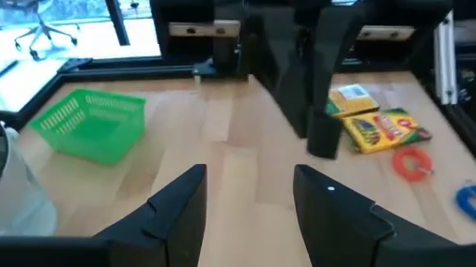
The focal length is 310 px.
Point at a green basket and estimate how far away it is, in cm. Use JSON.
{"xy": [92, 126], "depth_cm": 52.8}
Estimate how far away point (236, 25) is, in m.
0.204
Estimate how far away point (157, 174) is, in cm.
43.1
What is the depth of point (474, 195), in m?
0.347
